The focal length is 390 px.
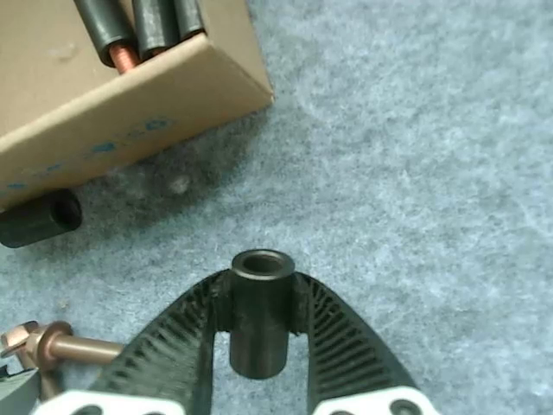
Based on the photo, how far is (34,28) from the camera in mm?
190

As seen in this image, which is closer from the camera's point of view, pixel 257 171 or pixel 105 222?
pixel 257 171

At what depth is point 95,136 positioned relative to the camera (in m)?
0.133

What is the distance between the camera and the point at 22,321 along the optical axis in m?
0.188

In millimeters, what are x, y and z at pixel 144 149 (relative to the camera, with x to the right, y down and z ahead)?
(-57, -24, 158)

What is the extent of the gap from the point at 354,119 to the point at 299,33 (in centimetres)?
4.1

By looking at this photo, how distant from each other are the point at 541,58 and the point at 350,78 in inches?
2.39

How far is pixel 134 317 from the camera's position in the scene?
0.168 metres

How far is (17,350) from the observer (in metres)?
0.172

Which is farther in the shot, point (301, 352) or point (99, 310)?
point (99, 310)

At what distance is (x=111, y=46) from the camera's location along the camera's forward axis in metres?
0.156

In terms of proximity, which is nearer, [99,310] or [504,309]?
[504,309]

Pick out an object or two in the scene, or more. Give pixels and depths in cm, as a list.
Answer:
- upright sleeve [260, 332]: 11.1 cm
- loose sleeve [39, 219]: 16.8 cm

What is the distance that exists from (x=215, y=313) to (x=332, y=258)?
5.1 centimetres

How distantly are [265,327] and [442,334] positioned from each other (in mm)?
62

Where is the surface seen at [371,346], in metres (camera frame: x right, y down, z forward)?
(0.020, 0.032, 0.091)

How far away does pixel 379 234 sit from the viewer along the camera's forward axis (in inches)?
5.40

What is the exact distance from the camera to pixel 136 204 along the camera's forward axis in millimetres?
170
